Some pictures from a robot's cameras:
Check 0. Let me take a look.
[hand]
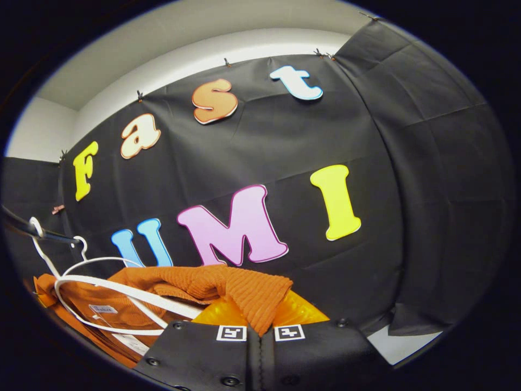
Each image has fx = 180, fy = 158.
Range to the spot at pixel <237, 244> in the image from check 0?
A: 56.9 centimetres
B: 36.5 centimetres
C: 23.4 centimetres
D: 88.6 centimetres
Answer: A
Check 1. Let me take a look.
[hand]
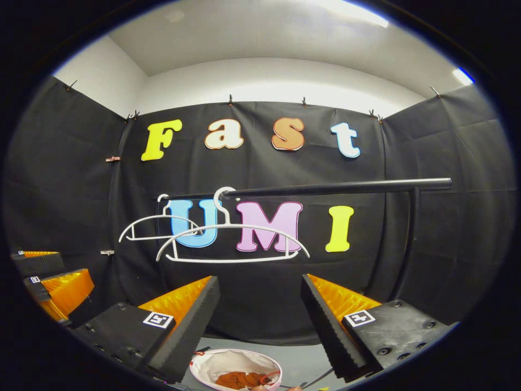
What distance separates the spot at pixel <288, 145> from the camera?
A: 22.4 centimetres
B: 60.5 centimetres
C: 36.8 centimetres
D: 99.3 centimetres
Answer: D
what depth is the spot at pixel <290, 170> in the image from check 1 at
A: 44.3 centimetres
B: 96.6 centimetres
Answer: B
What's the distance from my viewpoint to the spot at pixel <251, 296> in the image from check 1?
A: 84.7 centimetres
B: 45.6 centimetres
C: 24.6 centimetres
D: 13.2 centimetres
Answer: A
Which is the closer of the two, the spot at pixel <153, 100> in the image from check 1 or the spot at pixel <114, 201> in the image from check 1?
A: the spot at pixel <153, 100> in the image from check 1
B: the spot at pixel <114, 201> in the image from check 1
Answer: B
